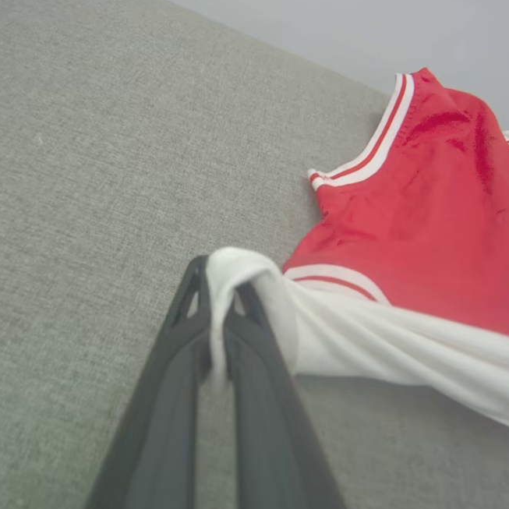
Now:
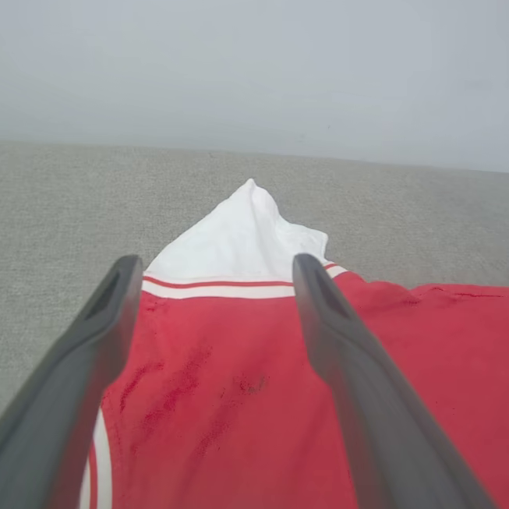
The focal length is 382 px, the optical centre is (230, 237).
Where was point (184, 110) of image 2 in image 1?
[390, 64]
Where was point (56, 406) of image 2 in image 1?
on the gripper
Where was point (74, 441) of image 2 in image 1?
on the gripper
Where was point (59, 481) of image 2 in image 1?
on the gripper
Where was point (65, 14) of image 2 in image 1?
out of view
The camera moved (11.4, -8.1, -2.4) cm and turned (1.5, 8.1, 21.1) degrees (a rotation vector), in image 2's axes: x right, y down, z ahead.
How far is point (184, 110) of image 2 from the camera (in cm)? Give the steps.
In image 1: (390, 64)
Lens distortion: small
Without the rotation = (390, 64) rotated by (-1.5, -8.1, -21.1) degrees = (263, 47)
Shift in x = 263 - 184 = 79 px
Pixels from centre = 263 - 230 = 33 px
Depth = (focal length * move right - pixels from centre * move ahead) / shift = (382 * 11.4 - 33 * (-2.4)) / 79 = (4354.8 - (-79.2)) / 79 = 4434 / 79 = 56.1 cm
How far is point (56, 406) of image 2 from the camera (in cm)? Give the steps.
In image 1: it moves with the camera, so can't triangulate
Depth by eye ~ 6.3 cm
